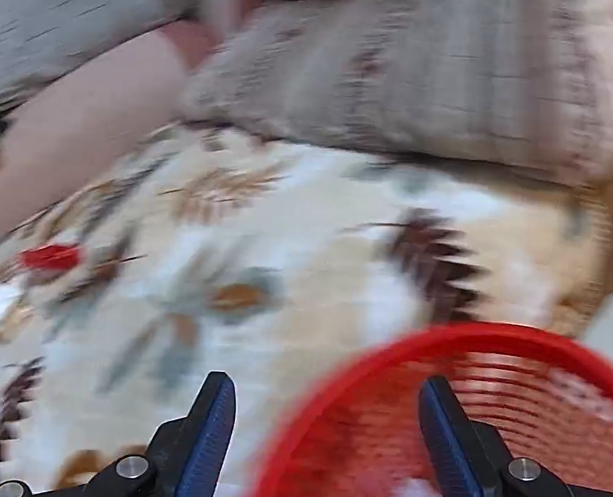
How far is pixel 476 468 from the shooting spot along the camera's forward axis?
0.242 feet

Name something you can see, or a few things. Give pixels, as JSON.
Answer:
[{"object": "red mesh basket", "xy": [325, 419]}]

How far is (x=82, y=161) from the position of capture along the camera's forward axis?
0.75m

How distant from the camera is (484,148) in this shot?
0.33 meters

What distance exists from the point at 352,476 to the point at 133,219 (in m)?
0.41

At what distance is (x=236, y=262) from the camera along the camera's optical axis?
0.37m

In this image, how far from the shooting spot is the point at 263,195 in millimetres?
451

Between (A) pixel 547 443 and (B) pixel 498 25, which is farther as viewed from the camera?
(B) pixel 498 25

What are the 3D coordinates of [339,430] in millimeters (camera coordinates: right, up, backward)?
(18, -104, -235)

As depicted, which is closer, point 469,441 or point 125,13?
point 469,441

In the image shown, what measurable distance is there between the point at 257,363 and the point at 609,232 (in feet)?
1.10

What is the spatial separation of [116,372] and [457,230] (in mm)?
285

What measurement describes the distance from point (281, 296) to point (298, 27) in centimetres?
54.0

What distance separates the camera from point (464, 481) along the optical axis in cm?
7.3

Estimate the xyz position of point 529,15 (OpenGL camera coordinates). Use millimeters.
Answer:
(177, 192, -283)

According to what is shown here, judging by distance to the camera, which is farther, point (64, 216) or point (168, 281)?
point (64, 216)

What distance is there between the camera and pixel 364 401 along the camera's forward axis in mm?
239

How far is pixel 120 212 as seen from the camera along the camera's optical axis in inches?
21.69
